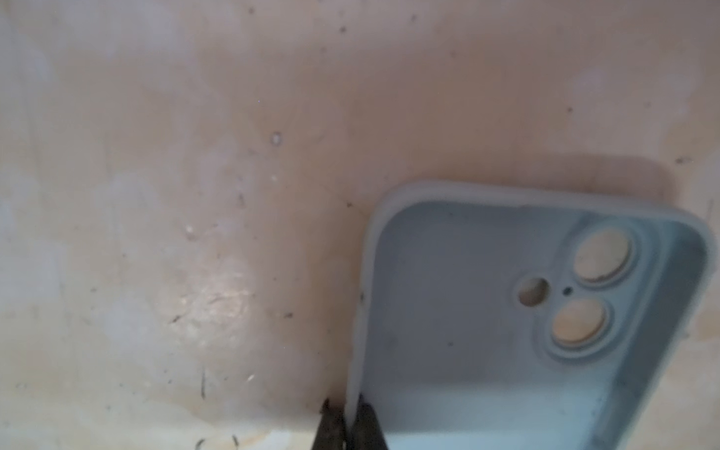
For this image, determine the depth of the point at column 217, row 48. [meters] 0.066 m
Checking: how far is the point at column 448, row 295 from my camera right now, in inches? 3.3 in
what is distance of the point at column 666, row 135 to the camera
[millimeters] 77 mm
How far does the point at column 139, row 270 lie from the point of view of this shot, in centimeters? 7.8 cm
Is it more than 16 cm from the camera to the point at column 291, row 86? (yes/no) no
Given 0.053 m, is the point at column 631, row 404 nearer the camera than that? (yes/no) no
